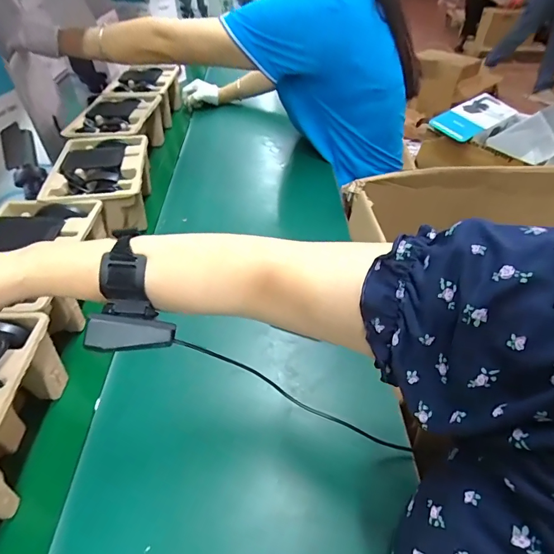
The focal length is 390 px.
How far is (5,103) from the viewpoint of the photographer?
0.580 metres

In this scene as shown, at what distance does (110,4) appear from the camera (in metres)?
1.132

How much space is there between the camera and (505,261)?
0.201m

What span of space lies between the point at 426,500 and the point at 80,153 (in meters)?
0.745

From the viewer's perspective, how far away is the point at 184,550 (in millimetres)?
390

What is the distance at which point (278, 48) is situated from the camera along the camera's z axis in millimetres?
745

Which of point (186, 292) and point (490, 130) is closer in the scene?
point (186, 292)

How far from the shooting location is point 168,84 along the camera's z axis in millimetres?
1012

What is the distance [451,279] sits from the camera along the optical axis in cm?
21.9

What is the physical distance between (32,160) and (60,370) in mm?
380

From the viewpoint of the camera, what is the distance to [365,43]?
2.540 ft

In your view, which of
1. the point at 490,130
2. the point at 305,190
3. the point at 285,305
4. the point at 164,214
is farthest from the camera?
the point at 490,130

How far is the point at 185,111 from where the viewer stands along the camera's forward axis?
45.65 inches

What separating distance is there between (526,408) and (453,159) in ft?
4.309

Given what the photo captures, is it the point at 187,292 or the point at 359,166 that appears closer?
the point at 187,292

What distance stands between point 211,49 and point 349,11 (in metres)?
0.277

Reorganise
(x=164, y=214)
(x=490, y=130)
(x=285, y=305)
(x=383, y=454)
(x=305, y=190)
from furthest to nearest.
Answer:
1. (x=490, y=130)
2. (x=305, y=190)
3. (x=164, y=214)
4. (x=383, y=454)
5. (x=285, y=305)

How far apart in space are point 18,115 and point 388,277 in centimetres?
64.3

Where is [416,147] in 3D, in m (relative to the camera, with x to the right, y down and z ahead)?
(0.868, -0.806, 2.411)

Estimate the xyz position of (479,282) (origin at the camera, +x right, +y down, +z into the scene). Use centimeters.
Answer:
(11.0, 0.3, 21.1)

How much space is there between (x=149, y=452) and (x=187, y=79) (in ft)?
4.247

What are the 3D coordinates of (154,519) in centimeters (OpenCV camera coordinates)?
(-12.6, 25.0, 40.1)

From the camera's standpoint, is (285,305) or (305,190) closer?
(285,305)
